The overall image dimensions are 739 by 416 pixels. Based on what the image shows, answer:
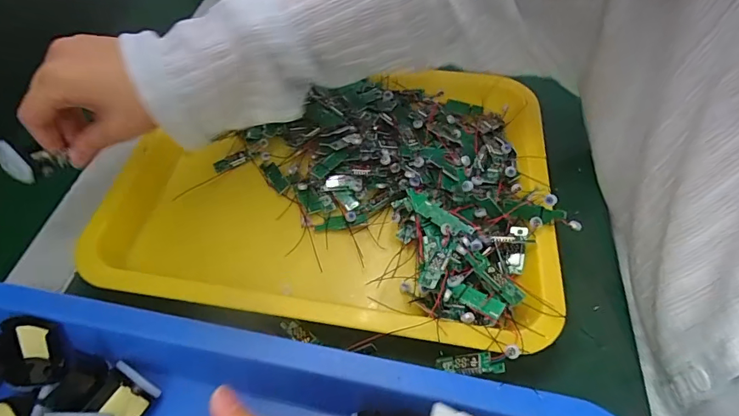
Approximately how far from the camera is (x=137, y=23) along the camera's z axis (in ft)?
3.98

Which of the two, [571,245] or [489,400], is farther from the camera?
[571,245]

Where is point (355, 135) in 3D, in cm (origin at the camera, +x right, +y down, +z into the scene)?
(-1.3, -6.2, 37.3)

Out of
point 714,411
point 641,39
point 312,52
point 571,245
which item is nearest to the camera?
point 714,411

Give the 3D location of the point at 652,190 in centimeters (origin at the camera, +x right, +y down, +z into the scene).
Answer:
(16.6, -1.1, 27.0)

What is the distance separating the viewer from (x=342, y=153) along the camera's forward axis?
0.36 metres

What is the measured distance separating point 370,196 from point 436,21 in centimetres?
14.0

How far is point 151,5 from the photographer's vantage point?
3.827 feet

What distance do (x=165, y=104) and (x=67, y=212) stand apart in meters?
0.15

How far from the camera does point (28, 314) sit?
0.25m

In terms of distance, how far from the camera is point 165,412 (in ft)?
0.83

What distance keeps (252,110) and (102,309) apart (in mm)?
167

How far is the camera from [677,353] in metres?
0.25

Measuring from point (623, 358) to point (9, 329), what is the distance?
0.38 m

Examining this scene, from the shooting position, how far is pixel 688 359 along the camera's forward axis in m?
0.24

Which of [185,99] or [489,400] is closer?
[489,400]

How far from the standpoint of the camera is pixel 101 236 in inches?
11.85

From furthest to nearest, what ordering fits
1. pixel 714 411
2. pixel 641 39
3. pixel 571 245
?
pixel 571 245 > pixel 641 39 > pixel 714 411

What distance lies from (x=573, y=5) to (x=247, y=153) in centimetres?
26.8

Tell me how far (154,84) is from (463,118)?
267mm

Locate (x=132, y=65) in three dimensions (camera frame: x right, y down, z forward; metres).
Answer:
(-0.145, -0.087, 0.257)

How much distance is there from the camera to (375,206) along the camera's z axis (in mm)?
349

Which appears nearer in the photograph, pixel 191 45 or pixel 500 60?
pixel 191 45
